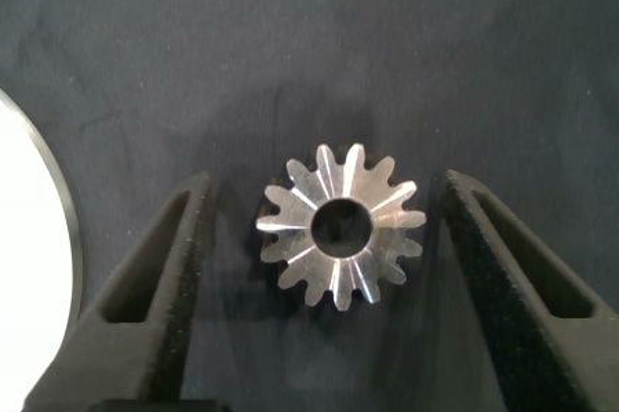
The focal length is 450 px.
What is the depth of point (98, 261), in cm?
13.6
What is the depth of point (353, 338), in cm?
14.0
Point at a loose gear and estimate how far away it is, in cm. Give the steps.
Location: (338, 226)
Edge pixels: (330, 290), (354, 145)
Size in pixels = sqrt((354 - 330)^2 + (290 - 145)^2) = 147 px
Actual size: about 3.8 cm
Distance from the camera = focal length * actual size / size in pixels = 450 * 3.8 / 147 = 11.6 cm
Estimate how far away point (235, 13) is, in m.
0.13
